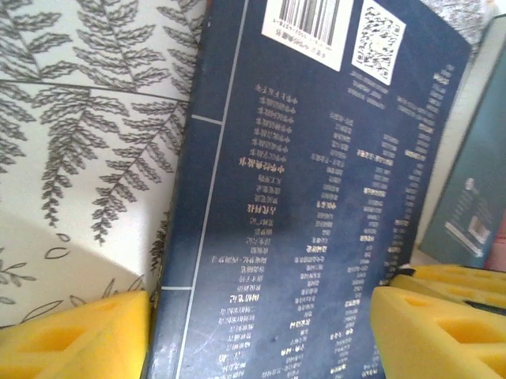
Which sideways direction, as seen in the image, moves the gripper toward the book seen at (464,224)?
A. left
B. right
B. right
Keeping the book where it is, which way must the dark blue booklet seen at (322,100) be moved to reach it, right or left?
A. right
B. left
A. right
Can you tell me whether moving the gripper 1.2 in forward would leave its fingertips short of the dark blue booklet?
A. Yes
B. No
A. Yes
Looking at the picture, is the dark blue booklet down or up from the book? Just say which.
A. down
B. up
B. up
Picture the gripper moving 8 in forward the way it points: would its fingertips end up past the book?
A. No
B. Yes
B. Yes
